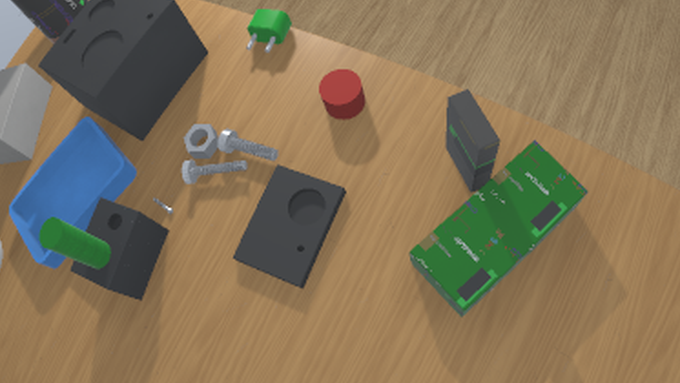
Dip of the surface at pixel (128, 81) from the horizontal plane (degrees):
90
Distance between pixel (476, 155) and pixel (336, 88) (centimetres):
13.3
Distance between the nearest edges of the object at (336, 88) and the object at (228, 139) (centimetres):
5.1
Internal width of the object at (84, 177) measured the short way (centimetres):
7.5
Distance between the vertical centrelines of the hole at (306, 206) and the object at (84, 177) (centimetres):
23.0
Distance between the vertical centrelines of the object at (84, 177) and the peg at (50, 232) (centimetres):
10.6
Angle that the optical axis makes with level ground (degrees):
66
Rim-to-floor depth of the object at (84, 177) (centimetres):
1.7
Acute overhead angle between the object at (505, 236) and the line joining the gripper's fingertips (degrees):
40
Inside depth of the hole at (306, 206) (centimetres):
0.6
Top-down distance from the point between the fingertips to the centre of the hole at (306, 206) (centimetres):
15.4
